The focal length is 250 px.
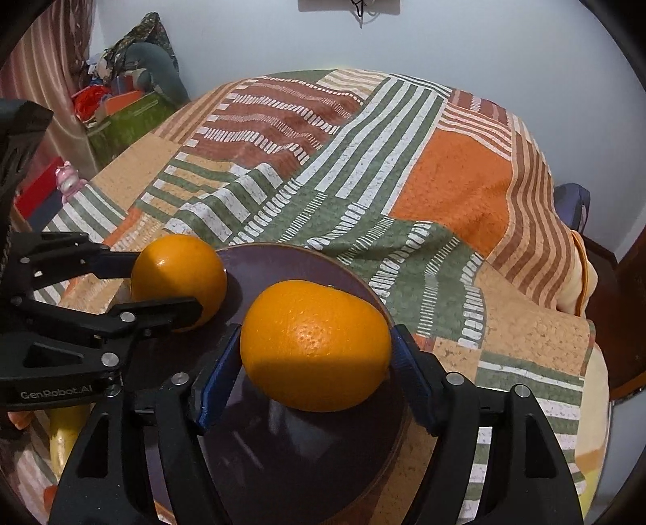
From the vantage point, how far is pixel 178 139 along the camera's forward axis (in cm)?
29.1

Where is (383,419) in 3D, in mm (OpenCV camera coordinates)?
(33, 74, 103)

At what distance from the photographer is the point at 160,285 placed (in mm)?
119

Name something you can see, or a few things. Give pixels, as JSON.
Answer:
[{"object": "banana", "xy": [65, 436]}]

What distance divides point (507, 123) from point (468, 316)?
0.37m

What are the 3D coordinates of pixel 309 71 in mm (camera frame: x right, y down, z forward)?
(-11, -339, 334)

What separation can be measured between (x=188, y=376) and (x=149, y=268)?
0.259 ft

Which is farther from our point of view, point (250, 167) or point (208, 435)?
point (250, 167)

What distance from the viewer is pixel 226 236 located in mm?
211

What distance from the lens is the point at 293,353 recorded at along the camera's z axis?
0.08 metres

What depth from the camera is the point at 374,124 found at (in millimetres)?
274

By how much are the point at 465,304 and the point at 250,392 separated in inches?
5.87

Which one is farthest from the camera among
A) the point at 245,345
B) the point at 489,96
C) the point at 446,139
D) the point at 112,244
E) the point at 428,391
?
the point at 489,96

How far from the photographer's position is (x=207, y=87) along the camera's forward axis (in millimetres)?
1003

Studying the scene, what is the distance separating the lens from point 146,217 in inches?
9.69

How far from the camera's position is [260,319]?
0.09 meters

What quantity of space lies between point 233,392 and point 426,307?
0.434ft

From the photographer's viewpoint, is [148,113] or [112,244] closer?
[112,244]
